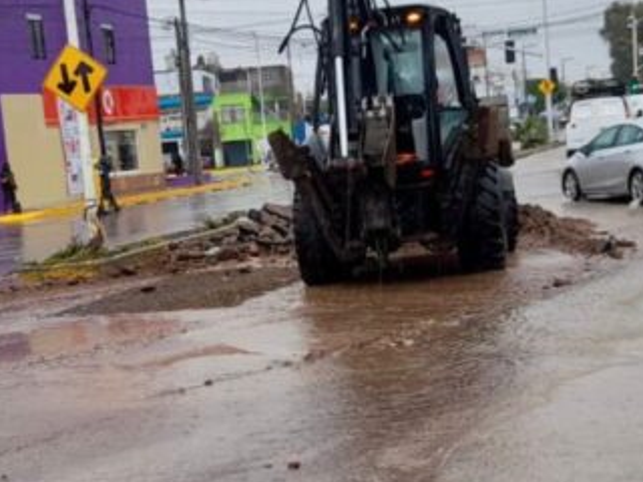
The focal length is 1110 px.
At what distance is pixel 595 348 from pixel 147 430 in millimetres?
3224

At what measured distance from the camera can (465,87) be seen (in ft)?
40.1

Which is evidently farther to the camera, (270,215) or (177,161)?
(177,161)

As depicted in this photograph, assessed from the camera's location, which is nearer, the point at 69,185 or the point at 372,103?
the point at 372,103

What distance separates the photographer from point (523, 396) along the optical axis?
661 cm

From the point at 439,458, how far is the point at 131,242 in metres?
15.9

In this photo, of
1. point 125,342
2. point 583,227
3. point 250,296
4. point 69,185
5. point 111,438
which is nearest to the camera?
point 111,438

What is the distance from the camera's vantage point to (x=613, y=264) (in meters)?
12.1

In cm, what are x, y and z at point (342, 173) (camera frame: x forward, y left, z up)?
(1116, -21, 68)

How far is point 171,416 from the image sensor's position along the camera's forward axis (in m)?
6.83

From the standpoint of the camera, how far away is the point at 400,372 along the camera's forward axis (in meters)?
7.56

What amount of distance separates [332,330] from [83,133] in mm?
9048

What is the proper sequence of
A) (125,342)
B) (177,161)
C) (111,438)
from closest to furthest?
(111,438)
(125,342)
(177,161)

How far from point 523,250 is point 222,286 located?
385 cm

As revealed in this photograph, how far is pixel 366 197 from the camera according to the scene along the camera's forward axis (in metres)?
11.3

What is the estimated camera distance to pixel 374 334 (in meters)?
9.09

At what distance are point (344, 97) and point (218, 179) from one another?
4667cm

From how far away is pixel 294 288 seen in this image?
12.4 meters

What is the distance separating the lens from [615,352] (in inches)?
301

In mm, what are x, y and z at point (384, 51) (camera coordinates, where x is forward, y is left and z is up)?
(11562, -661, 1983)

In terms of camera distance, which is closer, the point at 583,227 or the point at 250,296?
the point at 250,296

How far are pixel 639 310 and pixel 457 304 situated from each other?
1.72 m

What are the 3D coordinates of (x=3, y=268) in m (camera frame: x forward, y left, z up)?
(19.49, 5.60, -0.48)
